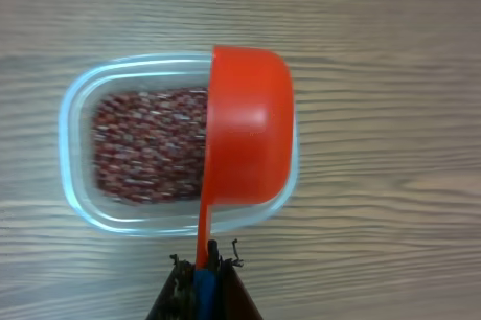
<question>how far till the fingertips are even with the orange scoop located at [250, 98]
Answer in cm.</question>
<answer>3.5 cm.</answer>
<question>does the gripper need to shift left to line up with the bowl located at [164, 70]</question>
<answer>Yep.</answer>
<question>Please tell me the depth of the bowl as seen from the camera. Answer in cm.</question>
<answer>22.8 cm.</answer>
<question>distance left right from fingers to the orange scoop? Answer in cm.</question>
<answer>1.2 cm to the right.</answer>
<question>As seen by the hand camera, should the hand move up or down to line up on the orange scoop?</question>
<answer>Up.</answer>
<question>For the hand to aim right at the bowl, up or down according to its camera?</question>
<answer>Up.</answer>
